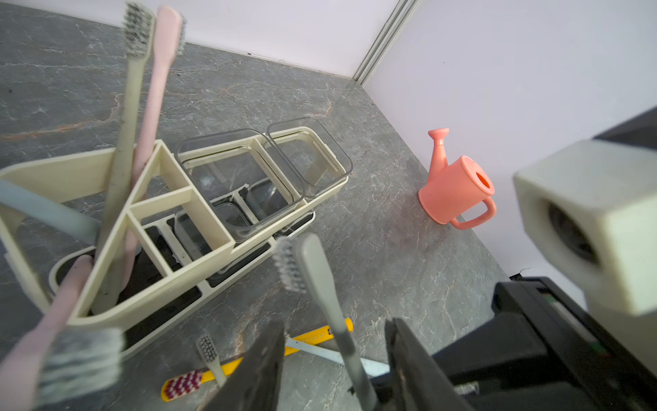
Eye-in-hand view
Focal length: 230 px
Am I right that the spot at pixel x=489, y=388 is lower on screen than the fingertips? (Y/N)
Y
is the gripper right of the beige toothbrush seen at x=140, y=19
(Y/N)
Y
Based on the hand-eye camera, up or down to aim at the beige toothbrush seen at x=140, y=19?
up
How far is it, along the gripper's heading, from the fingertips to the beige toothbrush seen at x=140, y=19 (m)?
0.065
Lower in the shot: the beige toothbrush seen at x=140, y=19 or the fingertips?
the fingertips
